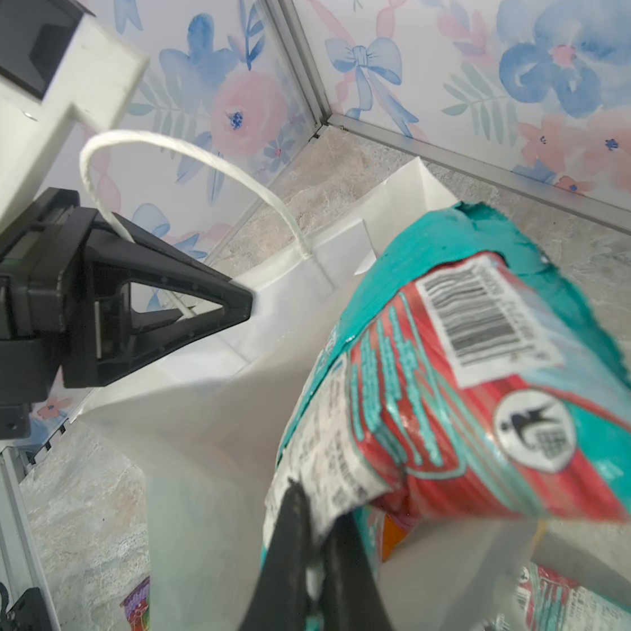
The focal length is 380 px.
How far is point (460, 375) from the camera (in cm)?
6.8
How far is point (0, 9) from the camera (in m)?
0.11
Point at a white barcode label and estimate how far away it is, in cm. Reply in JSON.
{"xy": [495, 343], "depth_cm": 6.8}
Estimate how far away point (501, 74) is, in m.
0.41
